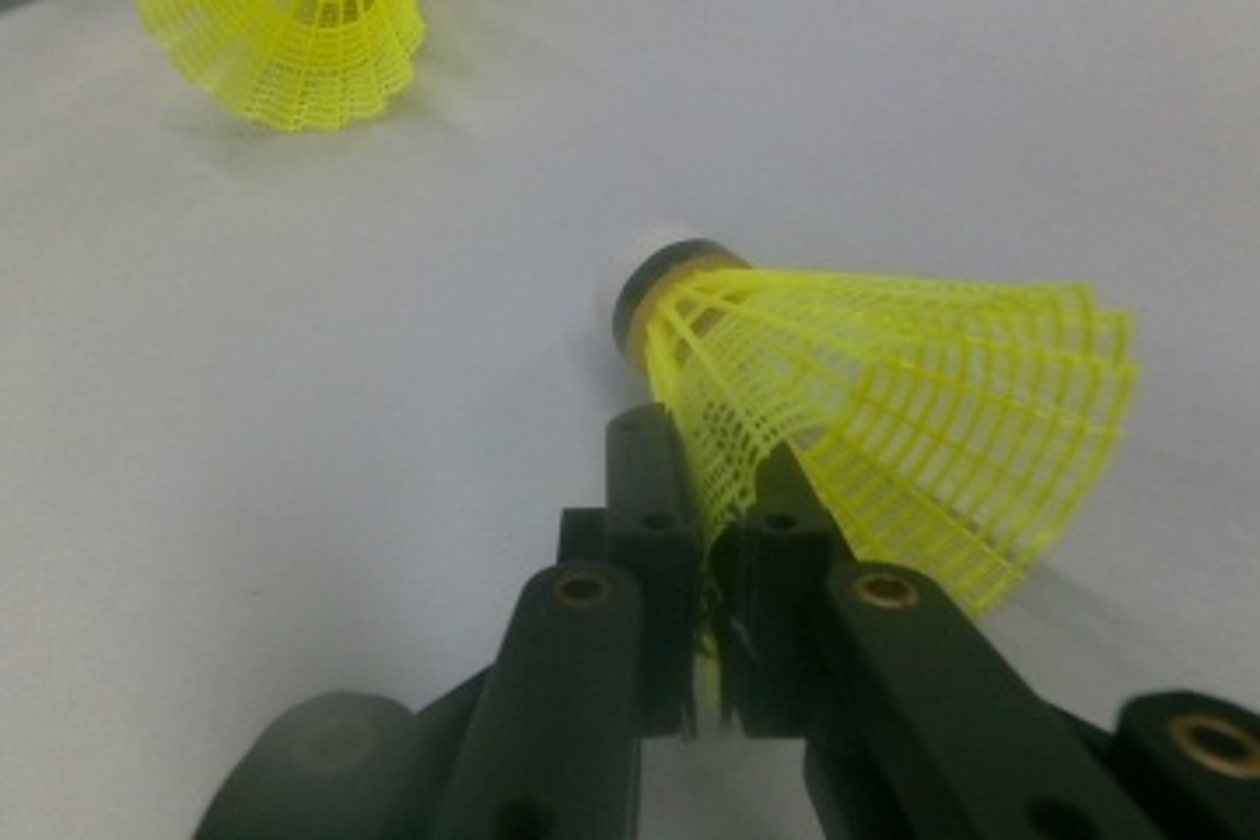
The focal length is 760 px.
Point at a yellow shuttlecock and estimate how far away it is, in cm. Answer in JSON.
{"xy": [302, 61], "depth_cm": 20.4}
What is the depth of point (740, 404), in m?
0.096
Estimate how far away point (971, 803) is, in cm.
4.6
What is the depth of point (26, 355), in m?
0.162
